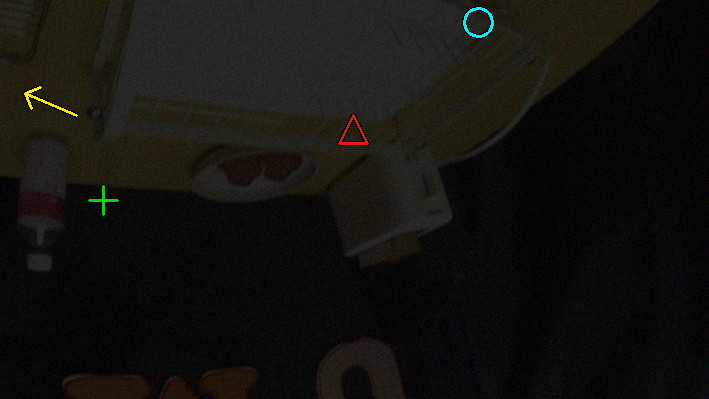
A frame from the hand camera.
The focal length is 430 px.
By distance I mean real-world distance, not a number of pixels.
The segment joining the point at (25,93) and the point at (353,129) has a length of seventeen inches.
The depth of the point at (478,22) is sixteen inches.
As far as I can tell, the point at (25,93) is thirteen inches from the camera.
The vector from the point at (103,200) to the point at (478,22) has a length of twenty-five inches.
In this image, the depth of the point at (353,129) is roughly twenty-three inches.
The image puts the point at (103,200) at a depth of twenty-five inches.
